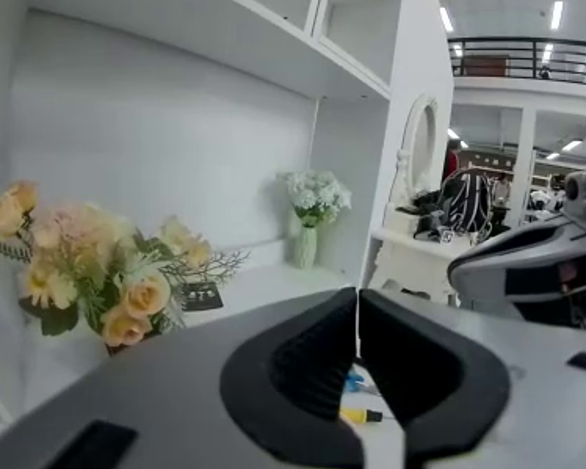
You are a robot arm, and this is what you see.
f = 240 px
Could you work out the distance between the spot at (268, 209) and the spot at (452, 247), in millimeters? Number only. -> 892
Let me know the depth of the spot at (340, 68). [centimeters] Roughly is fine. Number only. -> 34
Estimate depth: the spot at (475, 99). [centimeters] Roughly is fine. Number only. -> 263
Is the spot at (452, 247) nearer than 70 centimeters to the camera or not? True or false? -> False
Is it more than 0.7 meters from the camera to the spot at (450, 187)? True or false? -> True
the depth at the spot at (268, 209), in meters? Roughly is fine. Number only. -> 0.67
